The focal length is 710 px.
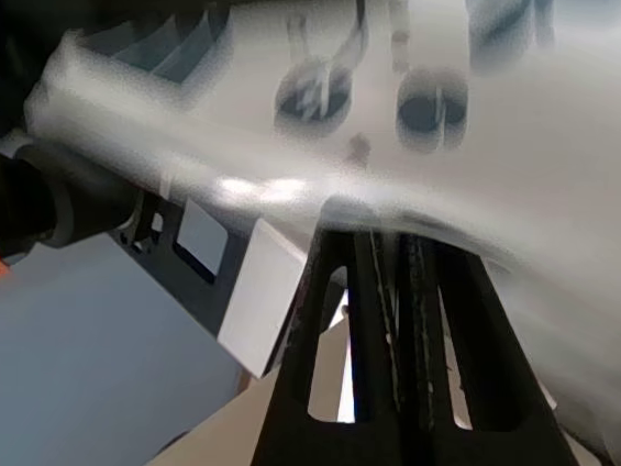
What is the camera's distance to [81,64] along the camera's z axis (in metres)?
0.153

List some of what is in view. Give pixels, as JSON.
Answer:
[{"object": "bag", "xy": [607, 163]}]

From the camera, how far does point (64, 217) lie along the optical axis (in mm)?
560

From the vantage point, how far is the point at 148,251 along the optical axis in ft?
2.118

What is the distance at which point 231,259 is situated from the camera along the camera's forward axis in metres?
0.567

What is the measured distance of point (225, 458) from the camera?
352 millimetres

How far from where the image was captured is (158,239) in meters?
0.635

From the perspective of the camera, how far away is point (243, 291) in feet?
1.853
